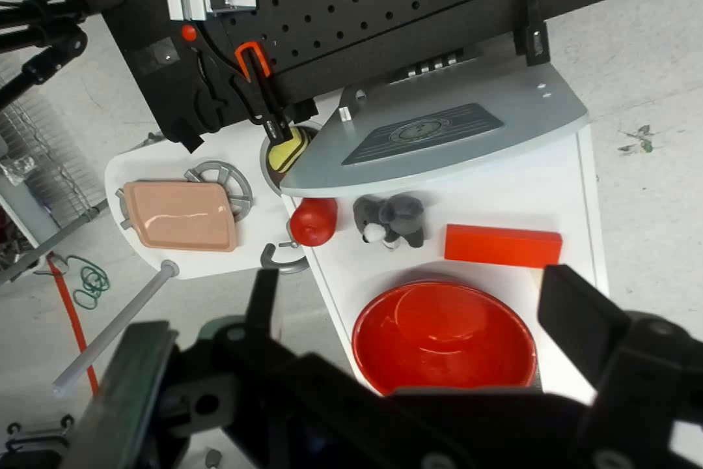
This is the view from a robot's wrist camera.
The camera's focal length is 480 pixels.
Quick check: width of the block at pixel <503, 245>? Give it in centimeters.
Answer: Somewhere near 3.1cm.
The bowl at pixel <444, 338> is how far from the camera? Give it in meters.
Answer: Roughly 0.480m.
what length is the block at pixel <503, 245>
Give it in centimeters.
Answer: Estimated 9.2cm.
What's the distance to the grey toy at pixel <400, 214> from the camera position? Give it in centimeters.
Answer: Around 38.6cm.
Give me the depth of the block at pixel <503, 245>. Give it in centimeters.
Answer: 39.9cm or so.
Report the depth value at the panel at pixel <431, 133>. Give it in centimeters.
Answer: It's about 40.8cm away.
